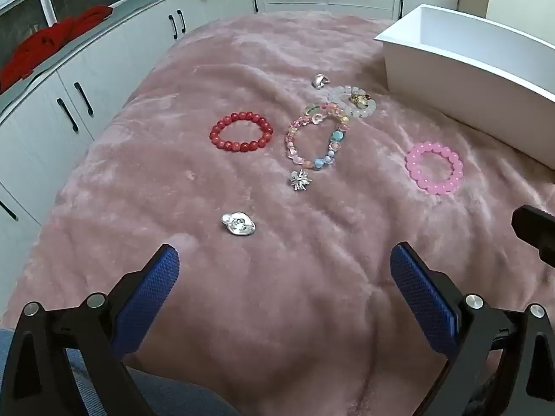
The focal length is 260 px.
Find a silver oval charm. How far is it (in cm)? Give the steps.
Pixel: (237, 222)
Edges: (224, 224), (254, 224)
Size in the image = 254 - 224 = 30 px
Real size ~ 2.6 cm
Depth = focal length * real size / size in the image = 260 * 2.6 / 30 = 22.5 cm
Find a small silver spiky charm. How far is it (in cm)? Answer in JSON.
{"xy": [300, 179], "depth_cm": 25.2}
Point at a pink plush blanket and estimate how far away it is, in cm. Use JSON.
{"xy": [292, 319], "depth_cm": 17.5}
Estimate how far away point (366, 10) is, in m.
1.166
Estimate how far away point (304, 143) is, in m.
0.282
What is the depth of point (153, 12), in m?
0.892
